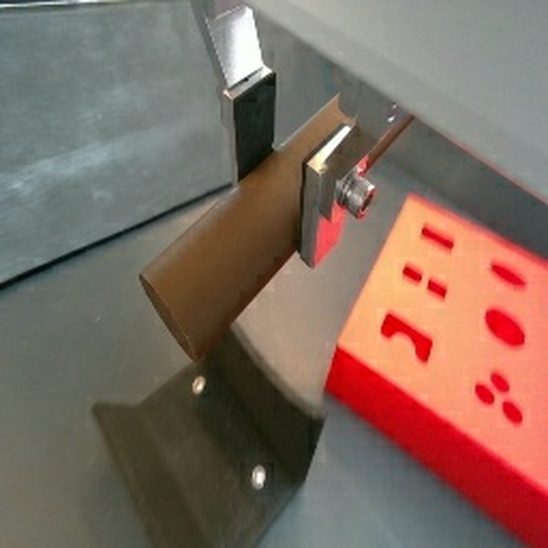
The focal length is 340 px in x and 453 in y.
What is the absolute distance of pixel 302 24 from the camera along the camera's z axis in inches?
3.16

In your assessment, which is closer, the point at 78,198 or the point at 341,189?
the point at 341,189

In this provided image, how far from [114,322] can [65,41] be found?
0.833ft

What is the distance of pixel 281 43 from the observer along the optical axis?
559 millimetres

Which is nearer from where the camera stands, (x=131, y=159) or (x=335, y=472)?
(x=335, y=472)

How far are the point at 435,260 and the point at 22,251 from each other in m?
0.427

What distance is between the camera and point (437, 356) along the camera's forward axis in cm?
27.5

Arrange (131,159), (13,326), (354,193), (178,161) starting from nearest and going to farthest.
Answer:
(354,193) → (13,326) → (131,159) → (178,161)

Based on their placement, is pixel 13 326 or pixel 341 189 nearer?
pixel 341 189

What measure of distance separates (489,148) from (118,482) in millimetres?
267

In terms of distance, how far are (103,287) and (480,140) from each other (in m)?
0.352

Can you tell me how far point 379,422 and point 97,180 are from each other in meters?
0.351

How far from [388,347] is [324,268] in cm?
13.8

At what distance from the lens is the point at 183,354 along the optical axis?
0.308 m

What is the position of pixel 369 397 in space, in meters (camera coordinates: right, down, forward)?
(0.084, 0.077, 0.276)

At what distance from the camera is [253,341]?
326 mm

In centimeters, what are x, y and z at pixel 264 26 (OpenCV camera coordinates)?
(-0.6, -30.2, 54.0)

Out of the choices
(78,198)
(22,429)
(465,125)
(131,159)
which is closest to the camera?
(465,125)

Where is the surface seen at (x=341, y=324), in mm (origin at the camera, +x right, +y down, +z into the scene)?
(78, 40, 353)

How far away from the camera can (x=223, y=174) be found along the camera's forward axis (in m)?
0.470

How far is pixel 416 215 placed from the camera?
15.65 inches

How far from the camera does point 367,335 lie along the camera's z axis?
281mm

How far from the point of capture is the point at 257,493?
0.240 meters
